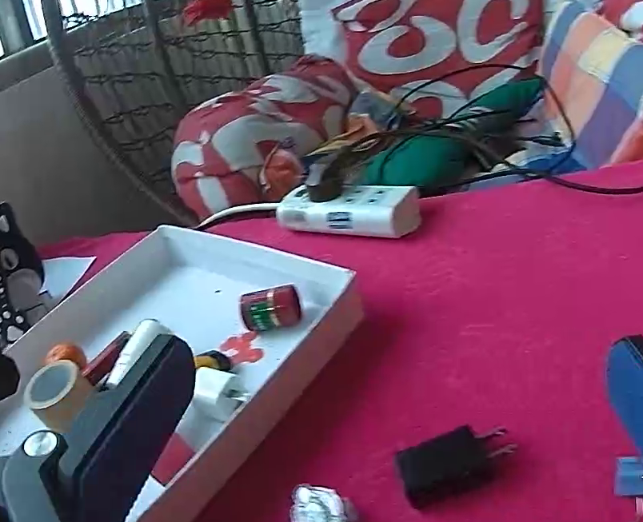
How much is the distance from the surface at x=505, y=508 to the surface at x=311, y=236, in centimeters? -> Approximately 31.6 centimeters
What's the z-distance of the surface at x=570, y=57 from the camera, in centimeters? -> Approximately 52.0 centimeters
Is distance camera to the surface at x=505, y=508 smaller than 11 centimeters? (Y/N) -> N
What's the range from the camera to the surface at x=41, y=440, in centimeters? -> Approximately 7.7 centimeters
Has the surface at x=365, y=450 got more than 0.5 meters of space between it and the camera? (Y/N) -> N
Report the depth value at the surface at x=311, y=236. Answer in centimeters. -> Approximately 46.9 centimeters
